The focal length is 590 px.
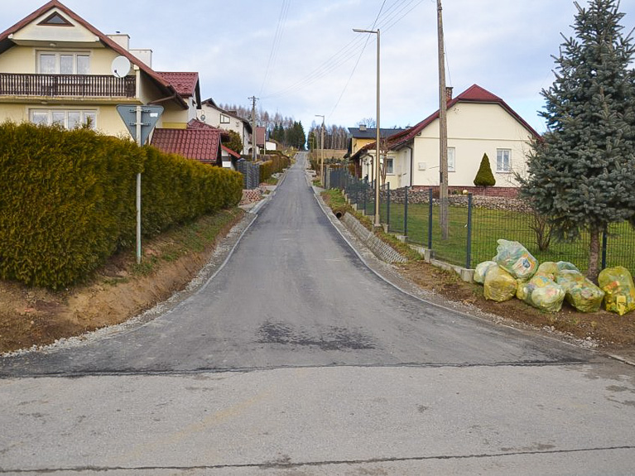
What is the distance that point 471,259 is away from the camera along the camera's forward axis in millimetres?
13301

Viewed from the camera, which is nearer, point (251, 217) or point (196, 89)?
point (251, 217)

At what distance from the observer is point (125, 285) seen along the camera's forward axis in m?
10.1

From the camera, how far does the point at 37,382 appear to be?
609 cm

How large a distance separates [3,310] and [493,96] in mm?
32209

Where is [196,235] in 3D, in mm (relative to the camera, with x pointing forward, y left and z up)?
(17668, 3598, 74)

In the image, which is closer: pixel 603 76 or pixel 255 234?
pixel 603 76

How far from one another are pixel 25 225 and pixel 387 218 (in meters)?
14.2

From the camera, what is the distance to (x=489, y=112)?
3559cm

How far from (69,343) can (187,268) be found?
628 centimetres

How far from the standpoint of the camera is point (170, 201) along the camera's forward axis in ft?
47.0

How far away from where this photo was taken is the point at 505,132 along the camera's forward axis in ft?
117

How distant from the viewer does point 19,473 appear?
4.11m

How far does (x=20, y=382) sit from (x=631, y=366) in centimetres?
699

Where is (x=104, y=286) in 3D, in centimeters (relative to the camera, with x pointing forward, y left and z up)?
(955, 343, -77)

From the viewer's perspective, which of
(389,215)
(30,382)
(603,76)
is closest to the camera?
(30,382)

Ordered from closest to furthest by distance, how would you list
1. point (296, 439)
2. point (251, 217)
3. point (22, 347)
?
point (296, 439) → point (22, 347) → point (251, 217)

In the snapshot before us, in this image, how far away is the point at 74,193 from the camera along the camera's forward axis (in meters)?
8.51

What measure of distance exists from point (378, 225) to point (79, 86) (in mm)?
14669

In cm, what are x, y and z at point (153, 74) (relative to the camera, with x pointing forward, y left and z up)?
(2719, 751, 751)

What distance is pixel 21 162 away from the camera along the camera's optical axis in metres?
8.31

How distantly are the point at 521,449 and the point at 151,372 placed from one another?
393 cm

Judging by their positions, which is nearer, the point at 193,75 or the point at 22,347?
the point at 22,347
